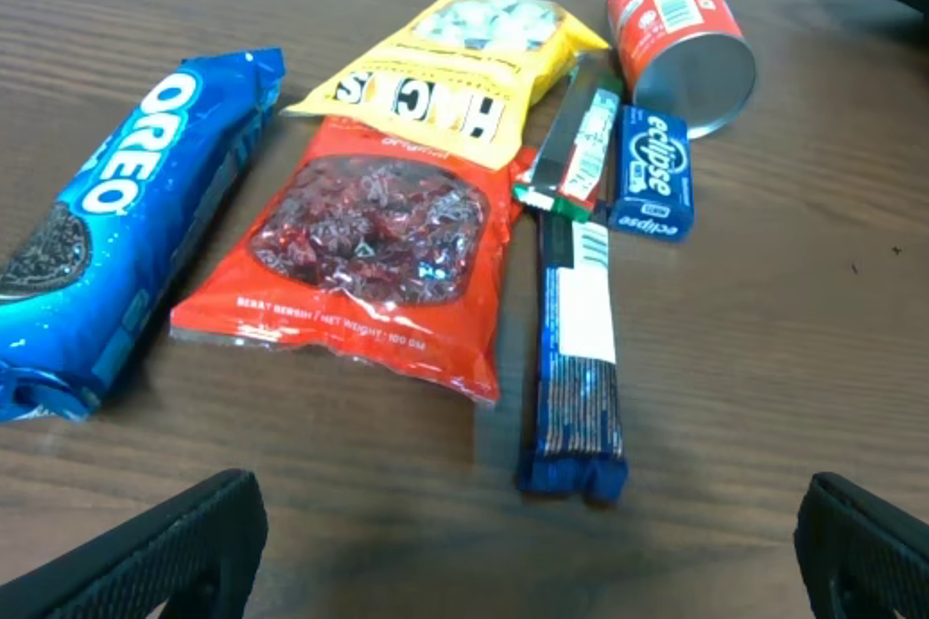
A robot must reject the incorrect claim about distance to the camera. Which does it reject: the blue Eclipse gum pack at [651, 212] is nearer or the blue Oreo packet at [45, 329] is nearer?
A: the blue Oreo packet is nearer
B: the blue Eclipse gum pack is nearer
B
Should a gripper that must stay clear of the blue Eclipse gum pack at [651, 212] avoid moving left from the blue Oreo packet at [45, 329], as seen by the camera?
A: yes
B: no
B
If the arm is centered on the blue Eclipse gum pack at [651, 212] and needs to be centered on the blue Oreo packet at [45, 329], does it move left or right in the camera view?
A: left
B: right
A
